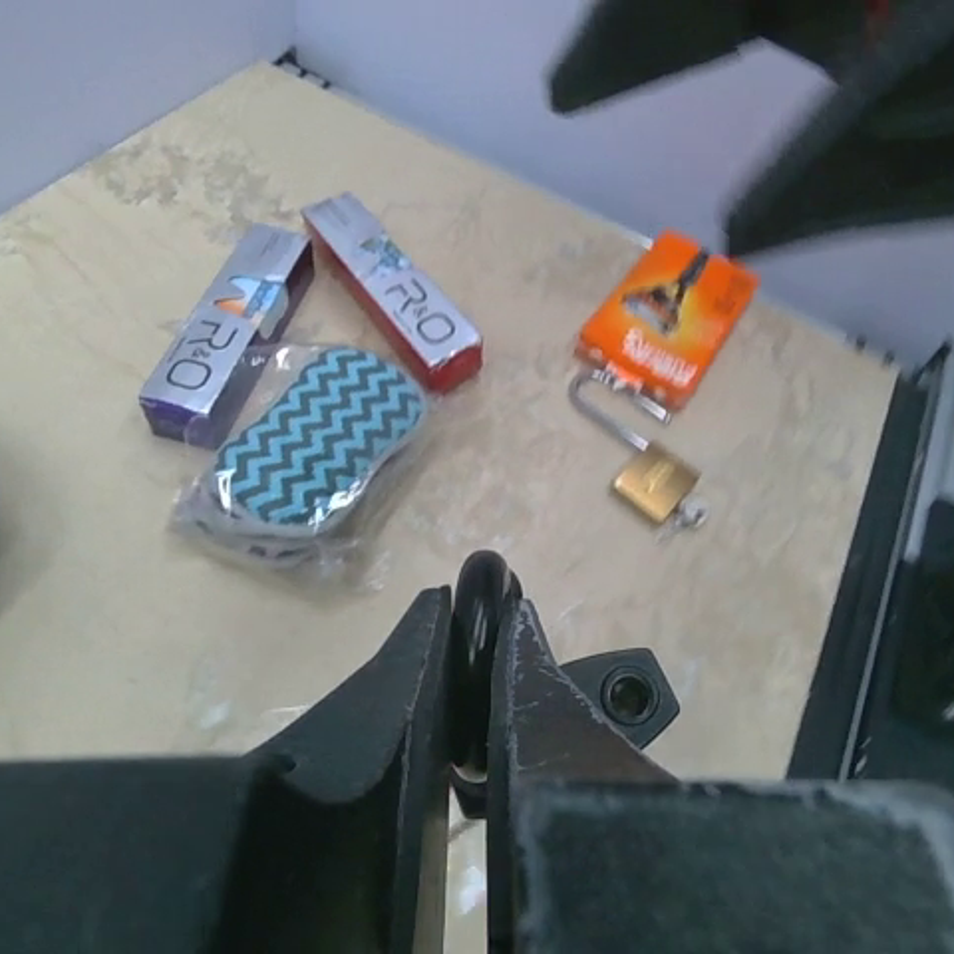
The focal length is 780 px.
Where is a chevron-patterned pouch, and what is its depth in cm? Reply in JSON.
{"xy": [279, 487], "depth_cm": 45.1}
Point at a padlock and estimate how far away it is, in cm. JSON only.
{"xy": [658, 485], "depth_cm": 56.2}
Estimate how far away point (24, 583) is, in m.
0.45
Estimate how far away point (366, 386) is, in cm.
50.6
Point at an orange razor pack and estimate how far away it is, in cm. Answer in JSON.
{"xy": [672, 313], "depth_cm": 65.6}
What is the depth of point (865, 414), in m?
0.67
